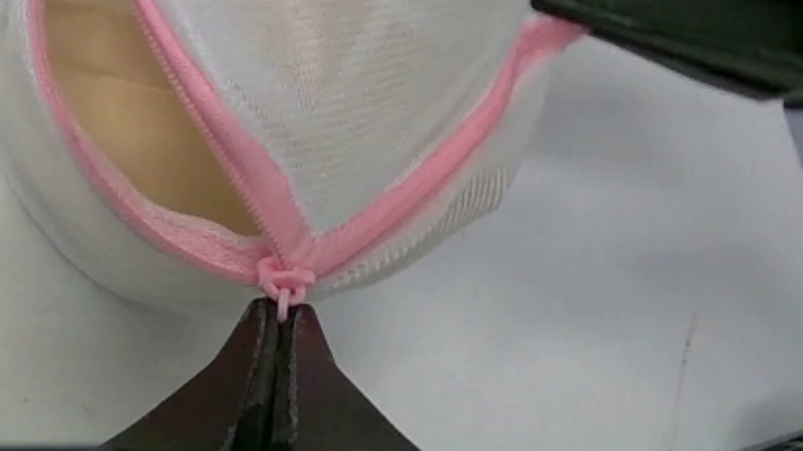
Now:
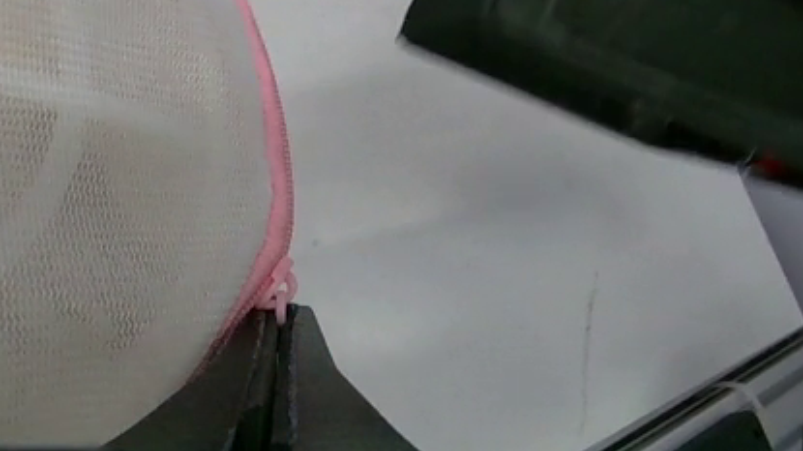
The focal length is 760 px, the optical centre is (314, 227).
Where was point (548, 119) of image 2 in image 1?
[666, 165]
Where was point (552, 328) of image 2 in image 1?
[653, 356]
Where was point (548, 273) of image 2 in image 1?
[654, 306]
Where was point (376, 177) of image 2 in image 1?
[517, 187]
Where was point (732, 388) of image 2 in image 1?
out of view
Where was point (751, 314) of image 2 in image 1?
out of view
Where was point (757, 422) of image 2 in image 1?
out of view
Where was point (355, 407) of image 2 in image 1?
on the gripper
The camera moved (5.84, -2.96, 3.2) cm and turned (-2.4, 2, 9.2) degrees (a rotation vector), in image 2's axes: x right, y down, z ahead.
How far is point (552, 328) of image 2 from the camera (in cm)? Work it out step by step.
In image 1: (653, 356)
Lens distortion: small
Without the rotation = (653, 356) rotated by (2.4, -2, -9.2) degrees = (634, 269)
Shift in x = 634 - 552 = 82 px
Pixels from centre = 634 - 314 = 320 px
Depth = (focal length * move right - pixels from centre * move ahead) / shift = (760 * 5.84 - 320 * 3.2) / 82 = (4438.4 - 1024) / 82 = 3414.4 / 82 = 41.6 cm
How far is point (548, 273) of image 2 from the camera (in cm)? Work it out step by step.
In image 1: (654, 306)
Lens distortion: small
Without the rotation = (654, 306) rotated by (2.4, -2, -9.2) degrees = (628, 221)
Shift in x = 628 - 548 = 80 px
Pixels from centre = 628 - 314 = 314 px
Depth = (focal length * move right - pixels from centre * move ahead) / shift = (760 * 5.84 - 314 * 3.2) / 80 = (4438.4 - 1004.8) / 80 = 3433.6 / 80 = 42.9 cm
